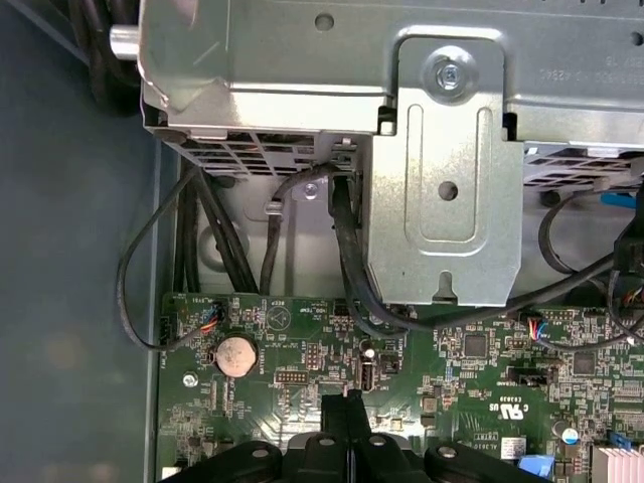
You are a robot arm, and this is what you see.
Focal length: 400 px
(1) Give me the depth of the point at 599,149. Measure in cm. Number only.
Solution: 13.0
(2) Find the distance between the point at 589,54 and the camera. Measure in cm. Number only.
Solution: 12.5
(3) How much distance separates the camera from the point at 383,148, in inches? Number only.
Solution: 4.9
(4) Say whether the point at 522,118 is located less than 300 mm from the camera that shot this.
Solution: yes
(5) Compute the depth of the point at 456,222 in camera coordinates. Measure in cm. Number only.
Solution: 12.4
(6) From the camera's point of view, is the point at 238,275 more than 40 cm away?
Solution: no
